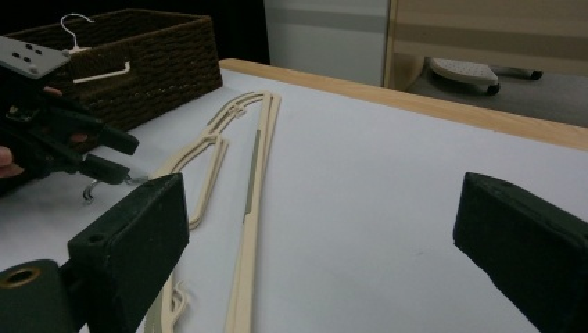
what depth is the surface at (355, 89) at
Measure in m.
0.537 m
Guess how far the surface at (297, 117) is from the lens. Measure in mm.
439 mm
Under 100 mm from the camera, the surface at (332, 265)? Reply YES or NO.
NO
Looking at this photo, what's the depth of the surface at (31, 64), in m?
0.273 m
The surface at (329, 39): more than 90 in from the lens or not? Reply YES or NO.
NO
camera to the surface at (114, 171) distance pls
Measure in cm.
30.0 cm
